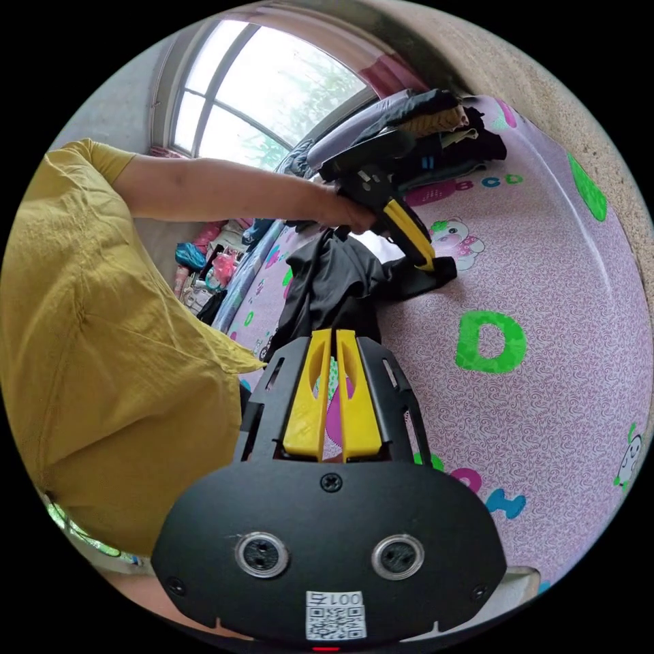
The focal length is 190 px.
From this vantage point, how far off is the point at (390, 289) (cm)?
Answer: Approximately 33 cm.
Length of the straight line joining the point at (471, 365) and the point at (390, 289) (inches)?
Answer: Approximately 7 in.
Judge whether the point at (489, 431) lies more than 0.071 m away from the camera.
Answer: Yes.
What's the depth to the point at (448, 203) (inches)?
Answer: Approximately 12 in.
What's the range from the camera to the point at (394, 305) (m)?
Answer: Approximately 0.31 m.
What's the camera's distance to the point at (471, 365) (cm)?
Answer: Approximately 20 cm.
